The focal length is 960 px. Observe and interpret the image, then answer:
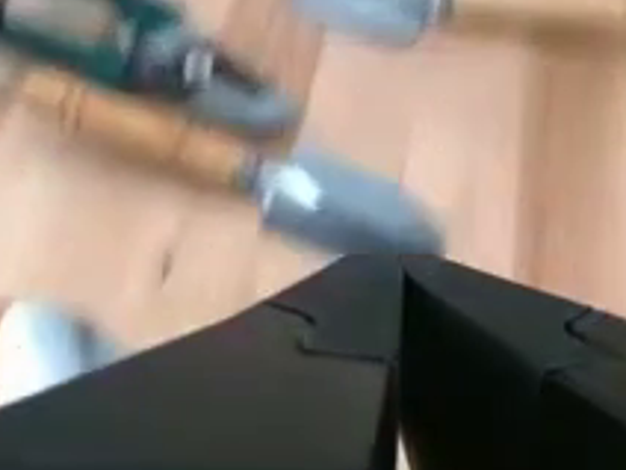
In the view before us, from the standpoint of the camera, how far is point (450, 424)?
0.087m

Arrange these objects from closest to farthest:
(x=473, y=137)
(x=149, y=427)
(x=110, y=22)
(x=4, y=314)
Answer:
(x=149, y=427) < (x=4, y=314) < (x=473, y=137) < (x=110, y=22)

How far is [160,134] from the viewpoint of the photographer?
364mm

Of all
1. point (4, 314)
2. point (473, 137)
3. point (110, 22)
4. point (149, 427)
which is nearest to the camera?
point (149, 427)

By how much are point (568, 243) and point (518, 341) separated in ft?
0.943

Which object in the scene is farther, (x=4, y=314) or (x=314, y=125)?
(x=314, y=125)

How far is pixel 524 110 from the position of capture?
0.391 meters

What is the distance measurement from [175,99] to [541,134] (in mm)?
147

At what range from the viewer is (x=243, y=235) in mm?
355

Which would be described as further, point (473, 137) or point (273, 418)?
point (473, 137)

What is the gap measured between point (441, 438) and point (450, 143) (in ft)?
0.984

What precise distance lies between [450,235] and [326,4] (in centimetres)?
13.7

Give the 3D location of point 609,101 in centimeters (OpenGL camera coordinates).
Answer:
(12.2, 5.5, -39.3)

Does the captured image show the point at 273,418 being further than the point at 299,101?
No

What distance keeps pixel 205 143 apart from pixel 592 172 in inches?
5.88

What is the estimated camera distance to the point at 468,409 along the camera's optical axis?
0.083 m

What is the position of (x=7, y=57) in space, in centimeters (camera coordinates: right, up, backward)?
(-13.3, 7.7, -41.2)

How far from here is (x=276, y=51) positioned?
41.4cm

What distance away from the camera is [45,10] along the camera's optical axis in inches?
16.51

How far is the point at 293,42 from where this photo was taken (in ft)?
1.370

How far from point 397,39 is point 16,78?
0.541ft

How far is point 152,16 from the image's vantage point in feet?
1.324

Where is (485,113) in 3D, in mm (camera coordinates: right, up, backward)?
(70, 50, -390)
